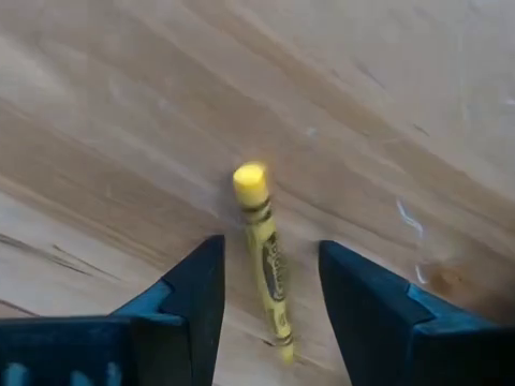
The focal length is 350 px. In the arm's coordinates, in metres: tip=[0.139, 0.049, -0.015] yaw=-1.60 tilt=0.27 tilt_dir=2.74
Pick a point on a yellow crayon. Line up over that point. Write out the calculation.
Yellow crayon: pixel (263, 268)
Going straight down, the gripper lands at: (281, 252)
Error right in the picture ≈ -0.006 m
Error up in the picture ≈ -0.005 m
Picture right, in the arm's axes = (cos(yaw), sin(yaw)) = (cos(-1.60), sin(-1.60)) = (-0.029, -1.000)
Picture up, in the arm's axes = (-sin(yaw), cos(yaw)) = (1.000, -0.029)
Move = error right × picture right + error up × picture up = -0.006 × (-0.029, -1.000) + (-0.005) × (1.000, -0.029) = (-0.005, 0.006) m
Goal = tip + move = (0.139, 0.049) + (-0.005, 0.006) = (0.134, 0.055) m
Distance to move = √((-0.005)² + 0.006²) = 0.008 m
Lined up before the move (within 0.02 m)? 0.008 < 0.02, so yes
